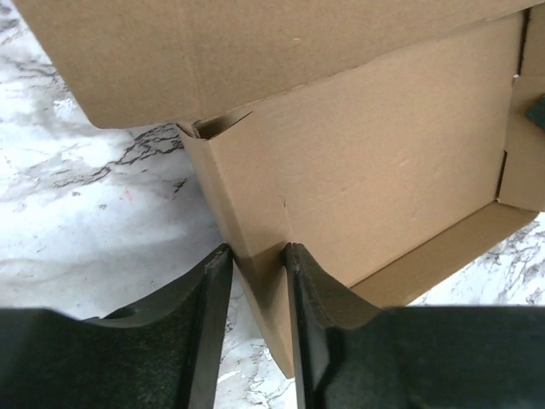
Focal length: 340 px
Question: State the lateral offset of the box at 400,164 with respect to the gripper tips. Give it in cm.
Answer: Right: 7.7 centimeters

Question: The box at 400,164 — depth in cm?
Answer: 18.5 centimeters

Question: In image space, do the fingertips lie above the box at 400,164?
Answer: No

